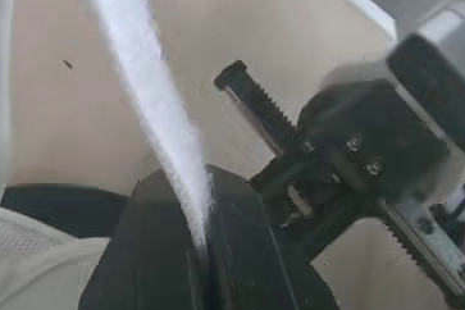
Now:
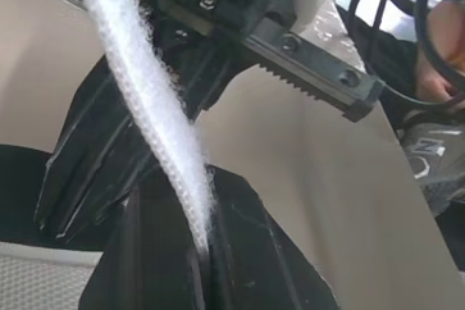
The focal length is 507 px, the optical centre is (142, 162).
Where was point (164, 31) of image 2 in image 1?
[318, 167]
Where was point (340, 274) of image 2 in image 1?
out of view
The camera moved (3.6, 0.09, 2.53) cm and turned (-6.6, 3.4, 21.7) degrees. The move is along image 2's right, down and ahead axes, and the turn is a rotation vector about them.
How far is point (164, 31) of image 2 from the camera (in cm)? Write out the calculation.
In image 1: (318, 167)
Lens distortion: small
With the camera's turn undone = (318, 167) rotated by (6.6, -3.4, -21.7) degrees = (266, 51)
Parallax in x = 266 − 164 = 102 px
Pixels from centre = 266 − 142 = 124 px
Depth = (focal length × move right − pixels from centre × move ahead) / parallax = (507 × 3.6 − 124 × 2.53) / 102 = (1825.2 − 313.72) / 102 = 1511.48 / 102 = 14.8 cm
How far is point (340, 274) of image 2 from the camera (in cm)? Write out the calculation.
In image 1: out of view, so can't triangulate
Depth by eye ≈ 19.3 cm
